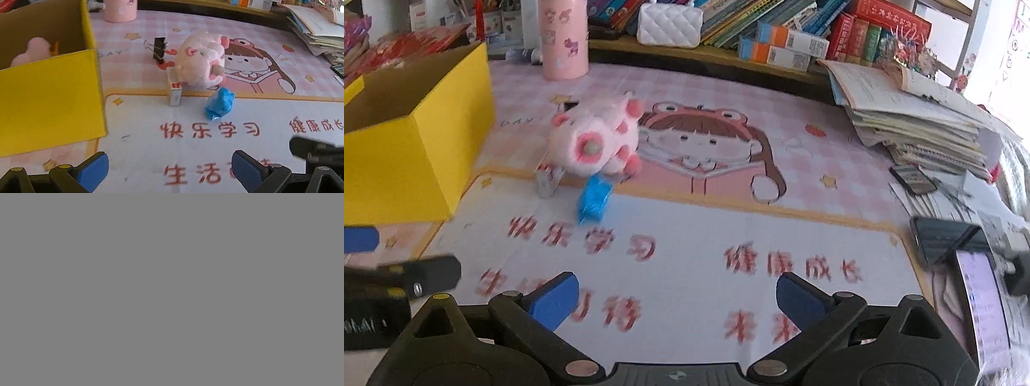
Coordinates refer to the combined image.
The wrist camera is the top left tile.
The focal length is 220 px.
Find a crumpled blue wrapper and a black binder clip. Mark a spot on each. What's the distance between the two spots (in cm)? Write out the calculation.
Crumpled blue wrapper: at (218, 102), depth ≈ 27.8 cm
Black binder clip: at (159, 48), depth ≈ 37.4 cm
Offset in the image plane ≈ 12.4 cm
Depth offset = 37.4 - 27.8 = 9.6 cm
Total distance = sqrt(offset in the image plane^2 + depth offset^2) = sqrt(12.4^2 + 9.6^2) = 15.7 cm
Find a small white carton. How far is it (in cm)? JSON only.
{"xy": [175, 89], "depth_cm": 28.9}
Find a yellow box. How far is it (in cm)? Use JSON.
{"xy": [20, 97], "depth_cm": 17.0}
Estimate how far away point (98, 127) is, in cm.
24.1
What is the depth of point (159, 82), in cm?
34.4
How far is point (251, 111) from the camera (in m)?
0.321
